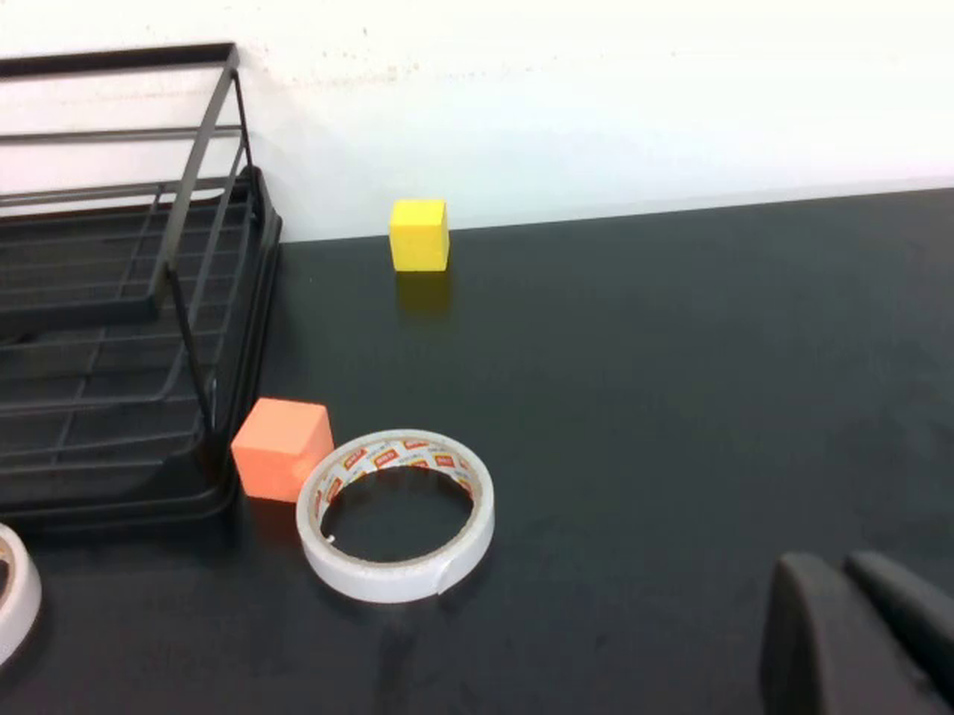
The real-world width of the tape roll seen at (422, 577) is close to 93 millimeters.
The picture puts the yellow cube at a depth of 602 millimeters.
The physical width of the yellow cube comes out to 38 millimeters.
